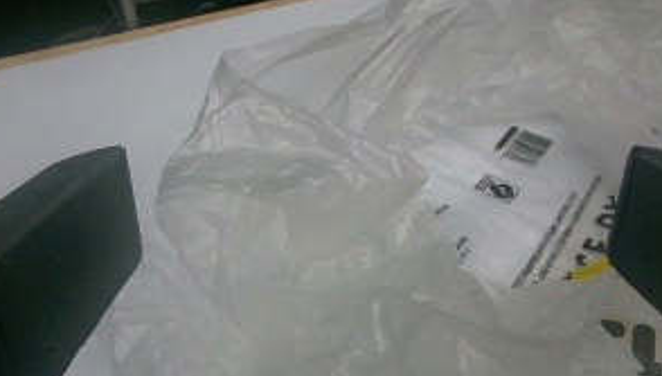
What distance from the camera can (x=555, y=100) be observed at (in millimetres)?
317

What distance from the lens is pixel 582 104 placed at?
0.304m

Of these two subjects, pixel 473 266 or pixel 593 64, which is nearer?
pixel 473 266

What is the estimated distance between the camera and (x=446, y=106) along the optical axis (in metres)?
0.310

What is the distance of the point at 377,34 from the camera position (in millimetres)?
247

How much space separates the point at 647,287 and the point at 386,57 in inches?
7.11

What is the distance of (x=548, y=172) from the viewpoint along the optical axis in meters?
0.288

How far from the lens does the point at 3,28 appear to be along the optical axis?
4.984ft

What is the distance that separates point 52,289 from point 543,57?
12.03 inches

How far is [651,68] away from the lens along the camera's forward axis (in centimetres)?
27.1

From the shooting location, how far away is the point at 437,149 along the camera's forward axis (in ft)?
0.995

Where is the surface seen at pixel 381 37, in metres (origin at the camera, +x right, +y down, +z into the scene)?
(0.026, -0.077, 0.248)

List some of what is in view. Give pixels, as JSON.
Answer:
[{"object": "crumpled clear plastic bag", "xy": [370, 120]}]

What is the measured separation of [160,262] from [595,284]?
19.9cm

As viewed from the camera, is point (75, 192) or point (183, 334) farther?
point (183, 334)

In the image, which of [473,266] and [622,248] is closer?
[622,248]

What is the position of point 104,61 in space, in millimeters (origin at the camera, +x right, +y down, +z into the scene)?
(-186, -104, 402)

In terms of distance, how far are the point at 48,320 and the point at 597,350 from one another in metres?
0.203
